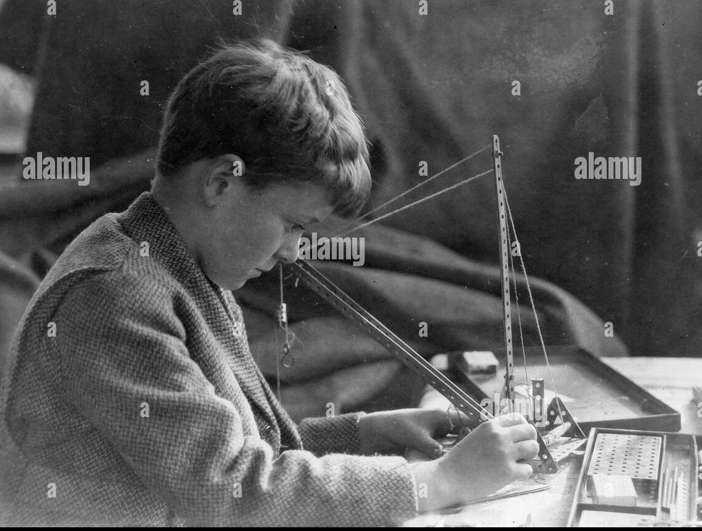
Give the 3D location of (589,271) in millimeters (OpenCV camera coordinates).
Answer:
(317, 9, 1113)

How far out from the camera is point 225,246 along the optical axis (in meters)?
0.90

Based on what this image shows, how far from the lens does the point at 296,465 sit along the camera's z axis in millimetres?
805

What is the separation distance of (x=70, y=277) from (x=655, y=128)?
72 cm

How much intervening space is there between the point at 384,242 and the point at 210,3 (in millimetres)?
375

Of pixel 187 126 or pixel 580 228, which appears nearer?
pixel 187 126

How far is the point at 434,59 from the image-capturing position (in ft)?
3.38

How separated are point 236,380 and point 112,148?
35cm

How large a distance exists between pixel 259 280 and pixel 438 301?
0.82 feet

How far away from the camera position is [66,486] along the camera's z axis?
0.84m

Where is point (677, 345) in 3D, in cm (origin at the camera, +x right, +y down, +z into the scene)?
(43, 10, 110)

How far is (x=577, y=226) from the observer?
1103 mm

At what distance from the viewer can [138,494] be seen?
0.84m

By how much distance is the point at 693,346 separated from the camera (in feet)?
3.60

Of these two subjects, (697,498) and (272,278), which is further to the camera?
(272,278)

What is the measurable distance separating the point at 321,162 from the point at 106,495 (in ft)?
1.35

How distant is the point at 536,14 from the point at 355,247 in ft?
1.21

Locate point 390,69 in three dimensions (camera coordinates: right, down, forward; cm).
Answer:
(5, -25, 105)

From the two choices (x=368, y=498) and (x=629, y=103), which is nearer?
(x=368, y=498)

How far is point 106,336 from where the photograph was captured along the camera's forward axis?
776 mm

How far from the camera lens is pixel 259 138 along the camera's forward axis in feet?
2.89
